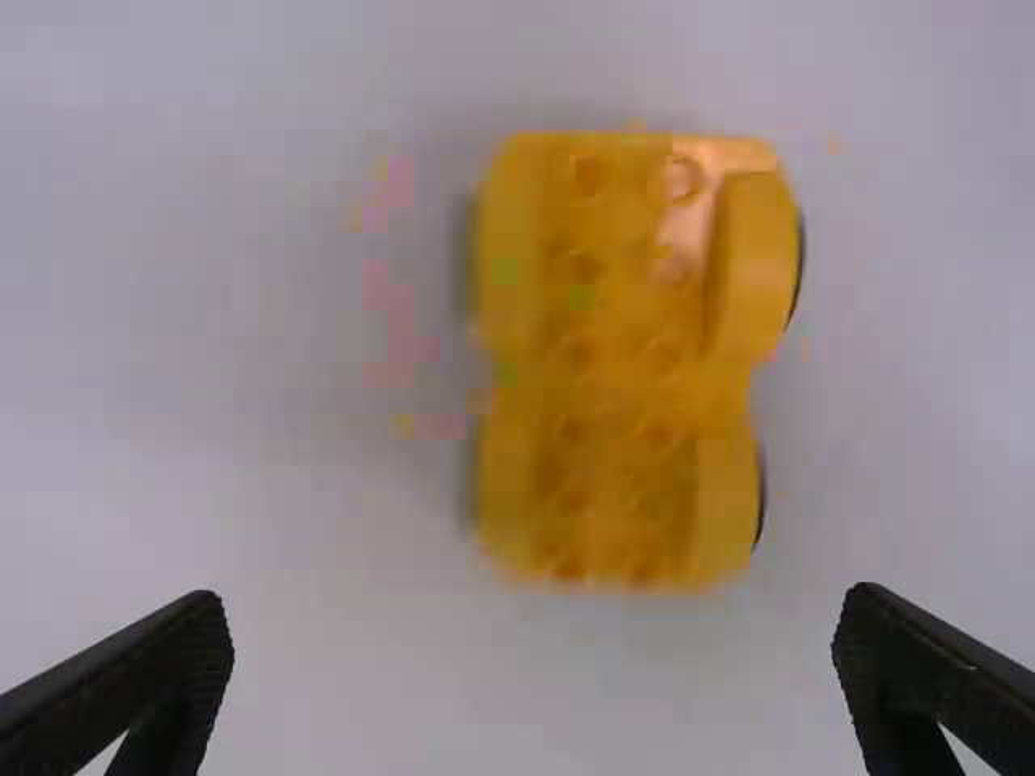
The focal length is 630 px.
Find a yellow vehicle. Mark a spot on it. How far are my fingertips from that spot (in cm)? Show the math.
Where the fingertips would meet: pixel (534, 623), depth: about 9.5 cm
Yellow vehicle: pixel (615, 372), depth: about 11.7 cm
Ahead = object depth - fingertip depth = 11.7 - 9.5 = 2.2 cm
Right of the fingertips: about 1.5 cm
Down from the fingertips: about -3.8 cm
Straight-line distance = sqrt(ahead^2 + right^2 + down^2) = sqrt(2.2^2 + 1.5^2 + (-3.8)^2) = 4.6 cm
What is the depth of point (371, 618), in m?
0.169
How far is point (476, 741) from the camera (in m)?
0.182
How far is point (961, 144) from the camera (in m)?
0.122
